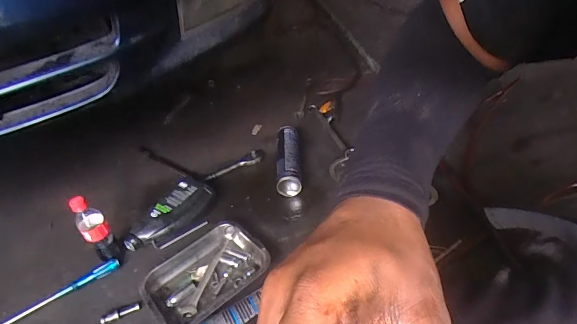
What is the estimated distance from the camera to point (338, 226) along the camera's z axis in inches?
8.24

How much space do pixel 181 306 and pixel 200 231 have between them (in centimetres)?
20.3

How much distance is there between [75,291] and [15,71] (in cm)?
51.4

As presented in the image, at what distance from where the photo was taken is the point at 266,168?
1.06m

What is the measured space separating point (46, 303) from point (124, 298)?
0.562ft

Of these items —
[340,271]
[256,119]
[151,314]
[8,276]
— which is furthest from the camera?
[256,119]

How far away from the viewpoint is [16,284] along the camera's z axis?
92.2 centimetres

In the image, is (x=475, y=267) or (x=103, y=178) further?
(x=103, y=178)

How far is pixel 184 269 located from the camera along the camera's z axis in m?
0.85

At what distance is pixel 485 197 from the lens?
90.3 cm

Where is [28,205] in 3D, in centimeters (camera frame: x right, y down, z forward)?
(-74.6, 12.6, 107.1)

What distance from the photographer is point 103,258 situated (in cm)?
88.6

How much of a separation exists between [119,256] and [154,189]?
0.23 m

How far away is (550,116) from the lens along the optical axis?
1061mm

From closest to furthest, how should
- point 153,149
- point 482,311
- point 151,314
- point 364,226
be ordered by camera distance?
point 364,226 < point 482,311 < point 151,314 < point 153,149

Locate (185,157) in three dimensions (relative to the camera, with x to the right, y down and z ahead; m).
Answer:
(-0.322, -0.015, 1.162)

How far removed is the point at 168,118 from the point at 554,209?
113.1cm

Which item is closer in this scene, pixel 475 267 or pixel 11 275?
pixel 475 267

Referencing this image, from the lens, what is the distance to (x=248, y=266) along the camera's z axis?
2.783 feet

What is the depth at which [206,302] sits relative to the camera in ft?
2.55

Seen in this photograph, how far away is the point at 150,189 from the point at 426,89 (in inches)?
36.23

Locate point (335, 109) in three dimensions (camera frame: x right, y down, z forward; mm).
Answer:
(155, -173, 1236)

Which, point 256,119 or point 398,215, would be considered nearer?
point 398,215
